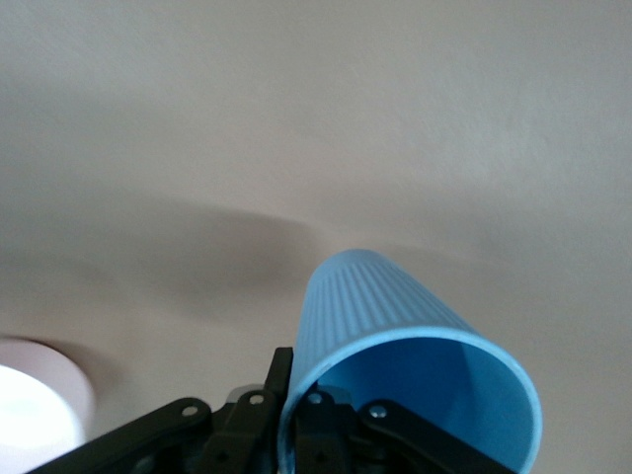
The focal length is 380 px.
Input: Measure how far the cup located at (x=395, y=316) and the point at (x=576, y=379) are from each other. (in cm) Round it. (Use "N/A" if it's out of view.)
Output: 30 cm
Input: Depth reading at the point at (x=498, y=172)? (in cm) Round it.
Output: 27 cm
